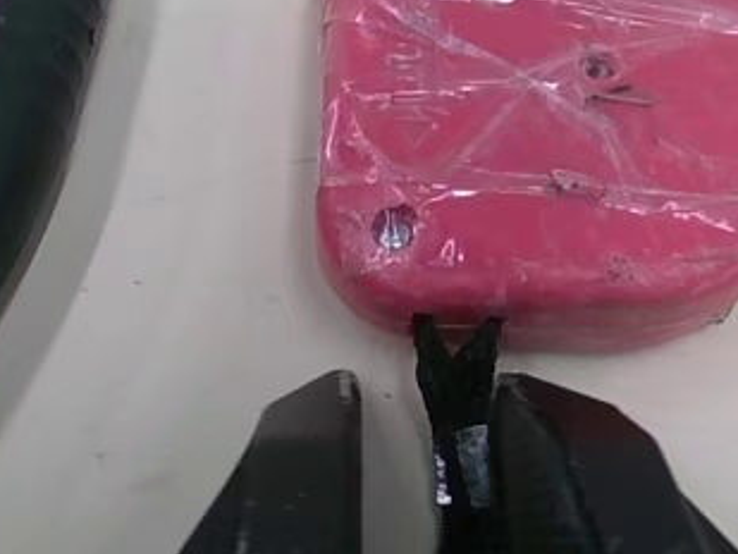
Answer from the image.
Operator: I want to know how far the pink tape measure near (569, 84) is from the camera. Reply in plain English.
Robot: Looking through the camera, the pink tape measure near (569, 84) is about 103 millimeters away.
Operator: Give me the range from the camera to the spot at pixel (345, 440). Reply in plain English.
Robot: The distance between the lens and the spot at pixel (345, 440) is 85 millimeters.
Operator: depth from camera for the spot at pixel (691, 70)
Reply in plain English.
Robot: The camera is separated from the spot at pixel (691, 70) by 104 millimeters.
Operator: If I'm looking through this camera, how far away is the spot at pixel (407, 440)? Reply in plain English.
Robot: The estimated depth of the spot at pixel (407, 440) from the camera is 101 millimeters.
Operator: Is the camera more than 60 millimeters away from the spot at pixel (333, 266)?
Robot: yes
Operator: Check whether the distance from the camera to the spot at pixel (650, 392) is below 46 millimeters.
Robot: no
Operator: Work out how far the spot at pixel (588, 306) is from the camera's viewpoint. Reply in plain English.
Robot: The spot at pixel (588, 306) lies at roughly 96 millimeters from the camera.
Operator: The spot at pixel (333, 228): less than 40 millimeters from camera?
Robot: no
